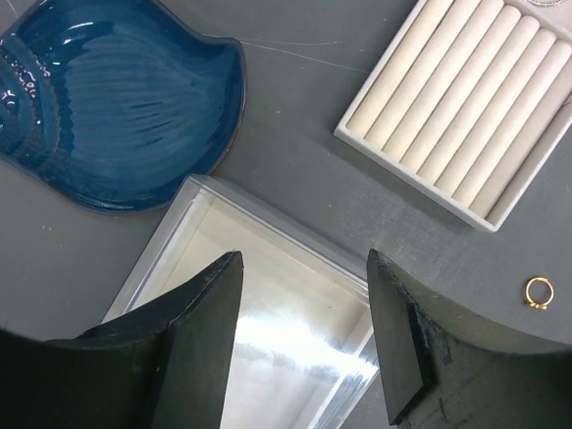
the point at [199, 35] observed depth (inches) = 10.2
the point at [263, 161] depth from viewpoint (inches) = 11.5
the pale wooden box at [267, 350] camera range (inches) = 10.2
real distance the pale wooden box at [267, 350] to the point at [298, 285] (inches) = 2.0
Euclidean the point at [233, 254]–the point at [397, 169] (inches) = 6.3
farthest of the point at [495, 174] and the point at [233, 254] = point at [495, 174]
